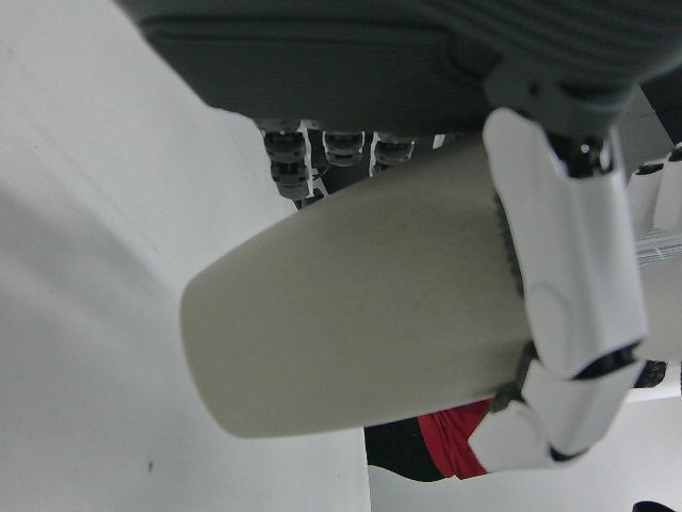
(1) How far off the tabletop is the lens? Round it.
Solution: It's 19 centimeters up.
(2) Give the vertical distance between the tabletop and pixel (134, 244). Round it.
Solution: Its height is 0 centimeters.
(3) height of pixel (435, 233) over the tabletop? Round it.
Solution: Its height is 19 centimeters.
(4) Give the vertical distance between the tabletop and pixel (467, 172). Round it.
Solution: Its height is 20 centimeters.
